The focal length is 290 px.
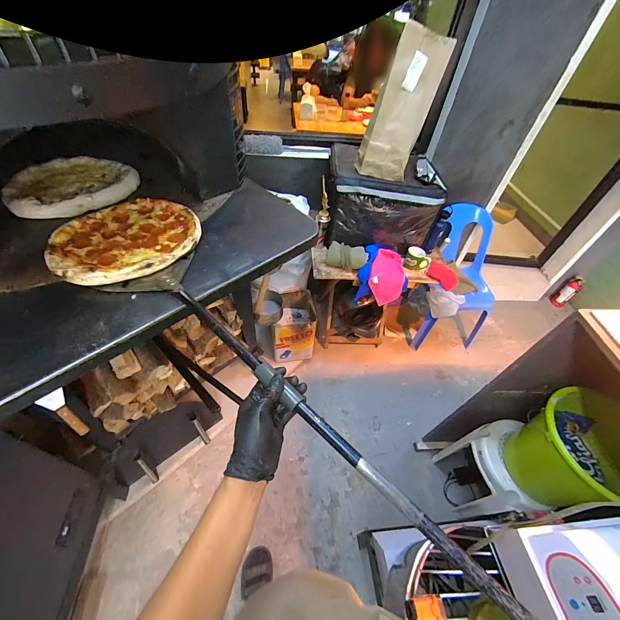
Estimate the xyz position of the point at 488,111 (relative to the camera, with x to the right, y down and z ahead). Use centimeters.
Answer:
(80.0, -89.0, 131.2)

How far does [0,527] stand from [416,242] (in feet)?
5.674

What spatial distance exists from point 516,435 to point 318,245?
114.8 cm

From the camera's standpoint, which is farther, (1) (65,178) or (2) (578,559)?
(1) (65,178)

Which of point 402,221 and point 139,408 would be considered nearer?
point 139,408

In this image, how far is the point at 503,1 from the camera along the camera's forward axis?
1033 millimetres

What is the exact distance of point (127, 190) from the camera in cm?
77.1

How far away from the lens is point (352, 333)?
1.860 m

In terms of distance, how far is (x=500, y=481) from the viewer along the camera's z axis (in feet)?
3.574

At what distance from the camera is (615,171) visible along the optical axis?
1.785 metres

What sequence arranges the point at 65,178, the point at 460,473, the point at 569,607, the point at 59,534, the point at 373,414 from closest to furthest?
the point at 569,607 < the point at 65,178 < the point at 59,534 < the point at 460,473 < the point at 373,414

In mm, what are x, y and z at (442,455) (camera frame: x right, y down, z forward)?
(658, 719, 1453)

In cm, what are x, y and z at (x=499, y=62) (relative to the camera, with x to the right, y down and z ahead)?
(76.0, -99.4, 117.6)

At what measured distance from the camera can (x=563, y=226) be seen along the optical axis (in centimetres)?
218.5

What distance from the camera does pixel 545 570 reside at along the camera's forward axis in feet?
1.960

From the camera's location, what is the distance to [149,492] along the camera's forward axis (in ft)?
4.208

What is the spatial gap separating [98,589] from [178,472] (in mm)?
434

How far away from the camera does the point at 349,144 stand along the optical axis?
139.3 centimetres

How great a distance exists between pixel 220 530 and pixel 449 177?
183.0cm

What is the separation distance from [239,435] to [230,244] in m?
0.445

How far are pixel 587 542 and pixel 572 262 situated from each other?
2.299 metres

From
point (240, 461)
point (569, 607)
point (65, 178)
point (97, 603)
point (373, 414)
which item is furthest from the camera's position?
point (373, 414)
